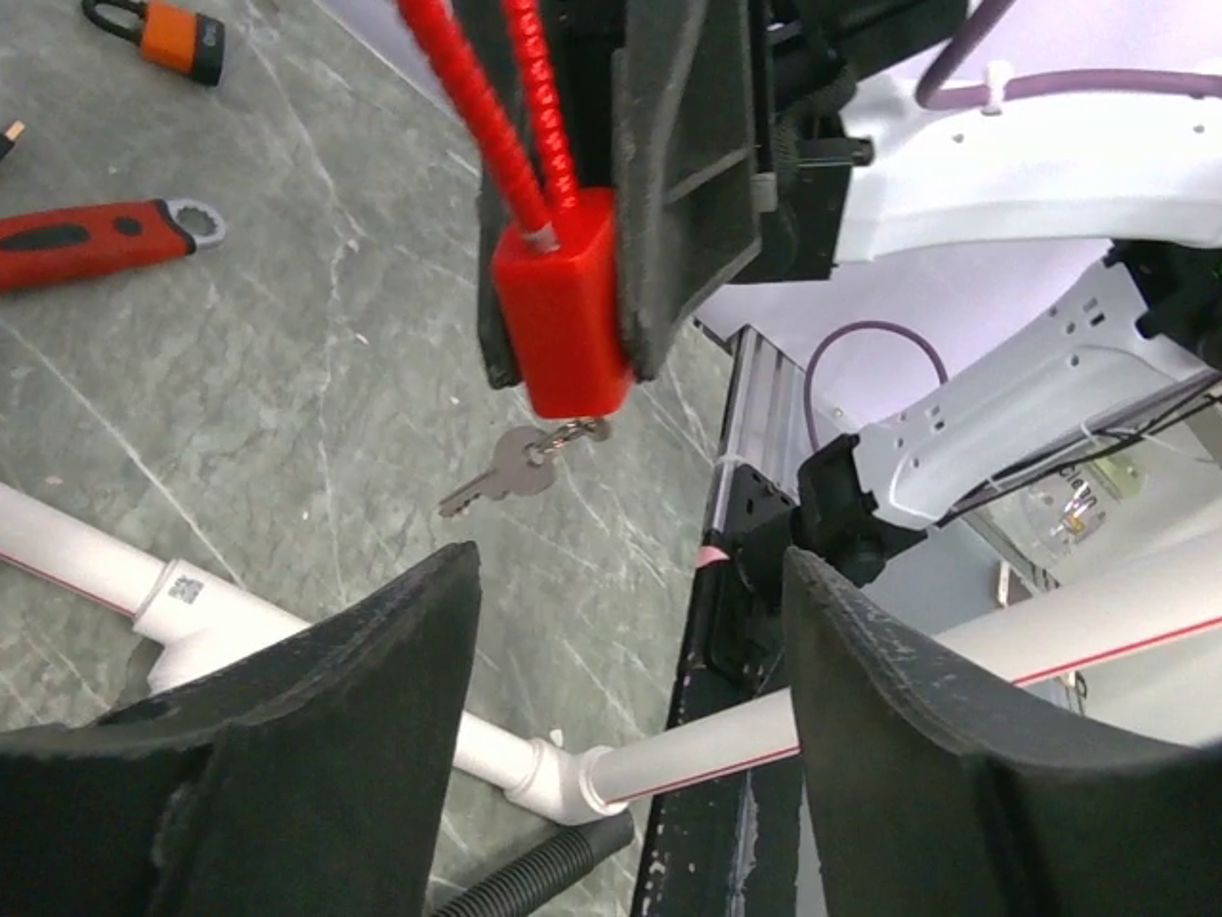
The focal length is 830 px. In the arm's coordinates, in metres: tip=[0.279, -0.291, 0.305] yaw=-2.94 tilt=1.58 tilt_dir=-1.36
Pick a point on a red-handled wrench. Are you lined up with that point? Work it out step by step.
Red-handled wrench: pixel (73, 243)
Spot straight below the gripper: (197, 872)
Offset right in the image: about -0.153 m
Offset up in the image: about 0.249 m
Image right, in the arm's axes = (cos(yaw), sin(yaw)) = (cos(-2.94), sin(-2.94)) = (-0.980, -0.200)
Image up, in the arm's axes = (-sin(yaw), cos(yaw)) = (0.200, -0.980)
Move = offset right * image right + offset up * image up = -0.153 * (-0.980, -0.200) + 0.249 * (0.200, -0.980) = (0.200, -0.213) m
Goal = tip + move = (0.279, -0.291) + (0.200, -0.213) = (0.479, -0.504) m
Distance to move = sqrt(0.200^2 + (-0.213)^2) = 0.292 m
Lined up (within 0.02 m)? 0.292 >= 0.02, so no
